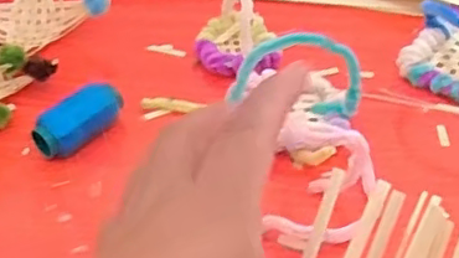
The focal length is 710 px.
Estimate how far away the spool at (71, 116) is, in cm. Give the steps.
Edge pixels: (36, 147), (119, 92)
Physical span ≈ 5.7 cm
Span in pixels = √((119 - 36)² + (147 - 92)²) = 100 px
Distance = focal length · physical span / span in pixels = 710 · 5.7 / 100 = 40.5 cm
